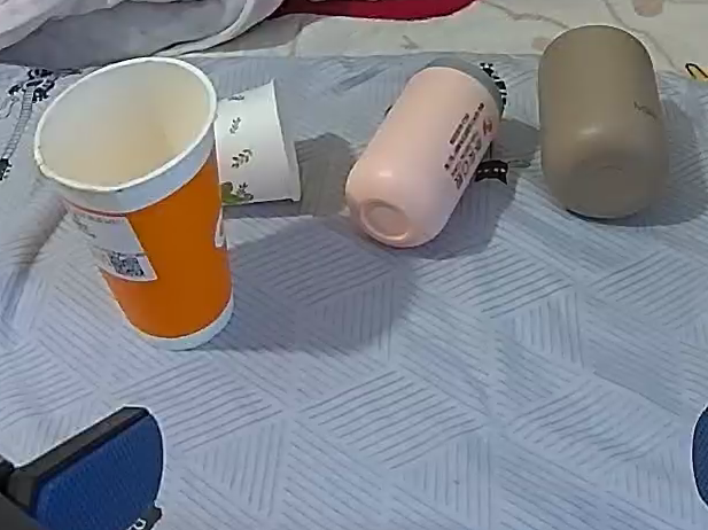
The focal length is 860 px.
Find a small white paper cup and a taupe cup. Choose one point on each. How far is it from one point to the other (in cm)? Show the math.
Small white paper cup: at (258, 149), depth ≈ 46.8 cm
Taupe cup: at (597, 121), depth ≈ 46.9 cm
Gap in the image plane ≈ 18.9 cm
Depth gap = 46.9 - 46.8 = 0.1 cm
Straight-line distance = sqrt(gap in the image plane^2 + depth gap^2) = sqrt(18.9^2 + 0.1^2) = 18.9 cm
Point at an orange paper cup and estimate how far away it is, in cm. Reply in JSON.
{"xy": [155, 201], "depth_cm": 34.7}
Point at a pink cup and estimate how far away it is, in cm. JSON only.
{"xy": [425, 161], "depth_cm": 46.0}
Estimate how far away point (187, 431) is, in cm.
40.3
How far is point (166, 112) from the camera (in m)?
0.387
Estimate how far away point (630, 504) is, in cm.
37.8
